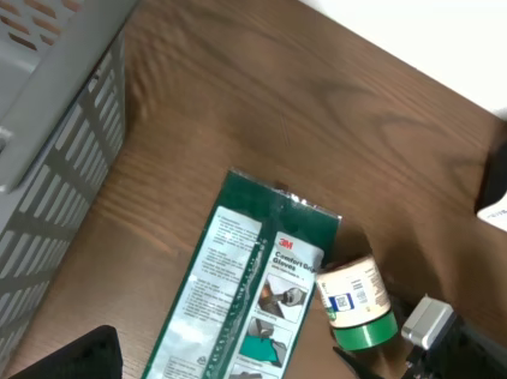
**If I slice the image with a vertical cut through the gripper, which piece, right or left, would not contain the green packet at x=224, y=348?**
right

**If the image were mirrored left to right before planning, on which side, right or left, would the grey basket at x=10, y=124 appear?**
right

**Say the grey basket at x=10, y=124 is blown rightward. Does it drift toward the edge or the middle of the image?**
the middle

